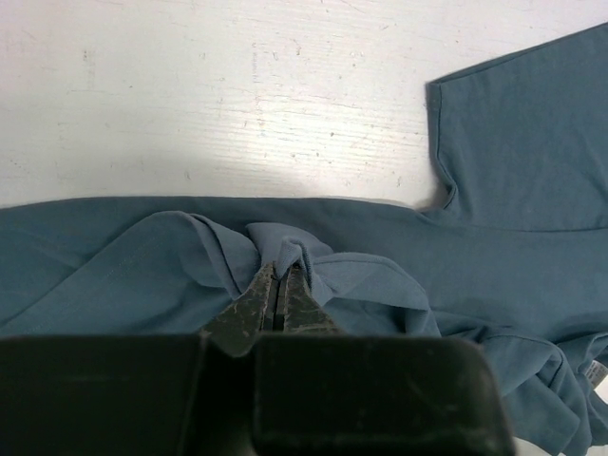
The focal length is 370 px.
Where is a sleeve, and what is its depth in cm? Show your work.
Location: (518, 121)
Opposite edges: (517, 53), (517, 230)
Size in pixels = 230 - 53 = 177 px
Real size ≈ 15.2 cm
Distance from the camera = focal length · real size / size in pixels = 370 · 15.2 / 177 = 31.8 cm
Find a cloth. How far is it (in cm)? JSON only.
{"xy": [501, 270], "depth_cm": 34.4}
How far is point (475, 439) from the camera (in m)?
0.029
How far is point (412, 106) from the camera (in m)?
0.296
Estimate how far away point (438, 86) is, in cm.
29.4
